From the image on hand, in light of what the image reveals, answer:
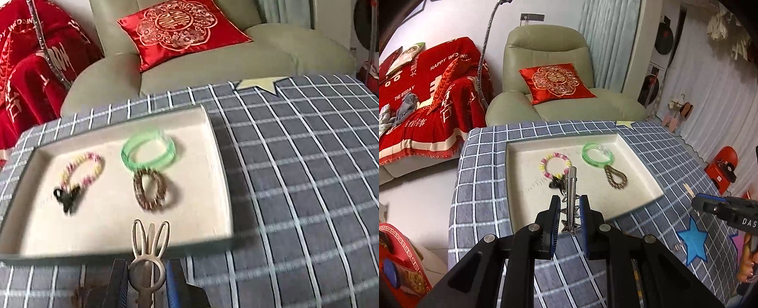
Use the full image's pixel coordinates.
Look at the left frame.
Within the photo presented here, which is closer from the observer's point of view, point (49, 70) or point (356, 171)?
point (356, 171)

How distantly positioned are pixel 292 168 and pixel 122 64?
30.08 inches

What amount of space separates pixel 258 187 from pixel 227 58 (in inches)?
22.95

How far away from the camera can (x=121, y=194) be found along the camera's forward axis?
299 millimetres

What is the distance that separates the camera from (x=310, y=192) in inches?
10.37

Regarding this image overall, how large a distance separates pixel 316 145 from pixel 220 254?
0.666 ft

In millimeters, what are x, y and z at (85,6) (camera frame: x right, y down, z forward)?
(-593, -989, 1300)

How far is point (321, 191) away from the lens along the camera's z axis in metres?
0.26

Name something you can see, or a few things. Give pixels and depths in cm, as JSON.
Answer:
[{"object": "rabbit-ear clip", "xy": [148, 261], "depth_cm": 11.8}, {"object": "tray", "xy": [223, 175], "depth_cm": 26.0}]

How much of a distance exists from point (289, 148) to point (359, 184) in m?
0.11

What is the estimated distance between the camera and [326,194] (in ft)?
0.85

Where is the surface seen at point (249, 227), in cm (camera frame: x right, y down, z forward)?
(6.4, 7.2, 24.5)

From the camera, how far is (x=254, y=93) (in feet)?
1.41

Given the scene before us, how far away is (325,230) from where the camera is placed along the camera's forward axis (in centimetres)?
22.7

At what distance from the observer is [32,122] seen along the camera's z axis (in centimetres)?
84.3

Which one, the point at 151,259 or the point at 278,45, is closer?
the point at 151,259

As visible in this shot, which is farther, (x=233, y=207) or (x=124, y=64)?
(x=124, y=64)

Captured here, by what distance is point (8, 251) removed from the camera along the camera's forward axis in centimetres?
24.8
